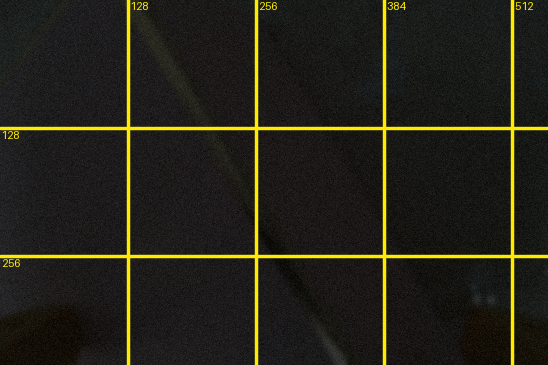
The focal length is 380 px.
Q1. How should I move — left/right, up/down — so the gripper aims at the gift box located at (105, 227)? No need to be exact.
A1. 0.04 metres left and 0.02 metres up, roughly.

